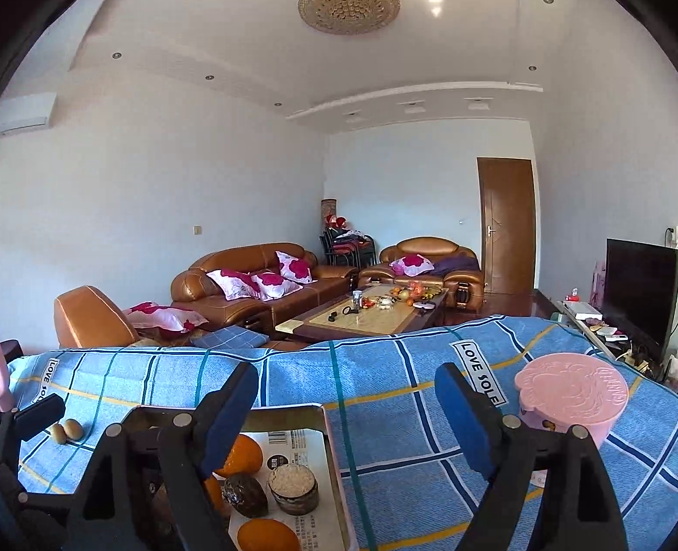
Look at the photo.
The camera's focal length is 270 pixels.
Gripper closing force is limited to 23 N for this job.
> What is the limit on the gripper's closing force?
23 N
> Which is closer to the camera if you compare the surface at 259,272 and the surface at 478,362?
The surface at 478,362 is nearer.
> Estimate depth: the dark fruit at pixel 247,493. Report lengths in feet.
The depth is 0.4 feet.
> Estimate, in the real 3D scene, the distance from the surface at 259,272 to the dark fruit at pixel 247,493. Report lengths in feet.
Looks like 9.2 feet.
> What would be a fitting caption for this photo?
A robot's grippers reach over a blue plaid cloth in a living room with brown leather sofas.
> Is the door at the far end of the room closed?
Yes, the brown door is closed.
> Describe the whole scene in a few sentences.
Two dark gripper arms extend over a surface covered in blue plaid cloth, with a tray of fruit and a pink lidded container on it. Behind it is a living room with brown leather sofas, patterned cushions and a cluttered coffee table. A television stands on the right, and a wooden door is set in the pale far wall.
